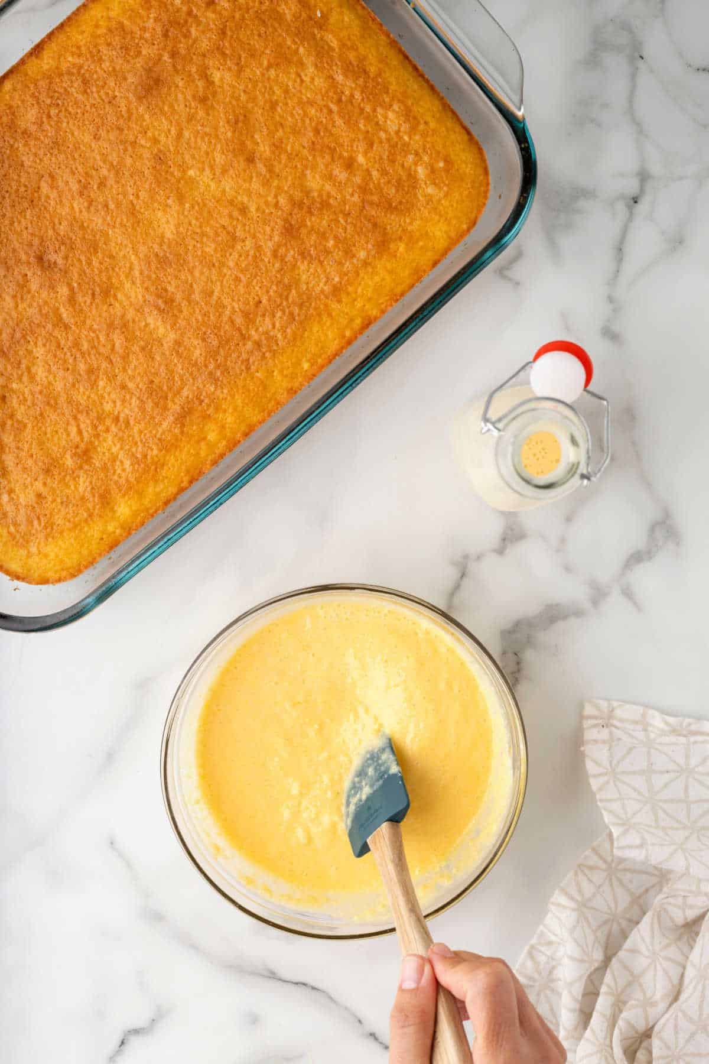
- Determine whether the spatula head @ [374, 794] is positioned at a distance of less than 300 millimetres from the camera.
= no
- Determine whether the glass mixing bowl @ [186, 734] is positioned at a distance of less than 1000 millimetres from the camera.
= yes
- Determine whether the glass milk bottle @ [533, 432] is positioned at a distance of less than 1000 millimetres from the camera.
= yes
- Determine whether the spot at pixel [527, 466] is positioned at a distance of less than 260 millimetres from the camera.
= no
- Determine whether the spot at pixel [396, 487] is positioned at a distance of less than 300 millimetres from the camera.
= no
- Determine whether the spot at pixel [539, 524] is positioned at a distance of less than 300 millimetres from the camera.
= no
